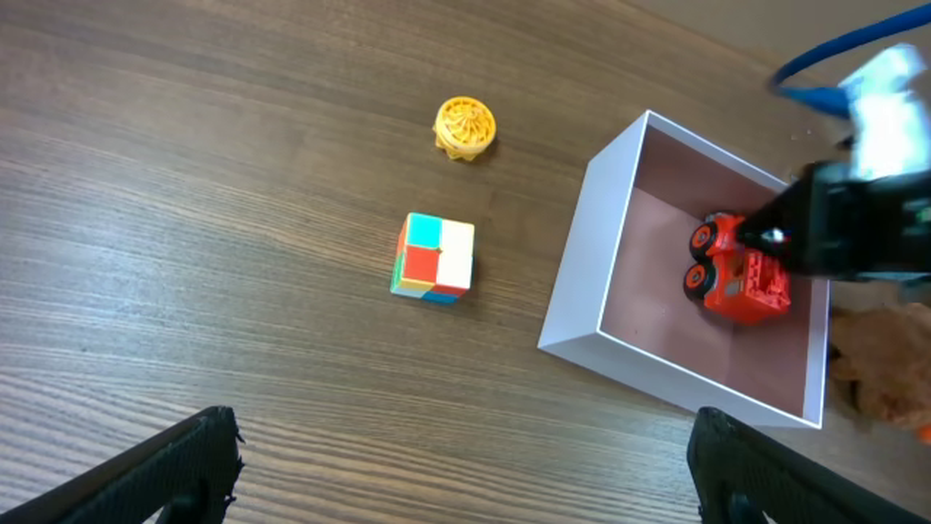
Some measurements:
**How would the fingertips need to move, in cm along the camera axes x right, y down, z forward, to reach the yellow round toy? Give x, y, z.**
(0.1, -15.0, 30.5)

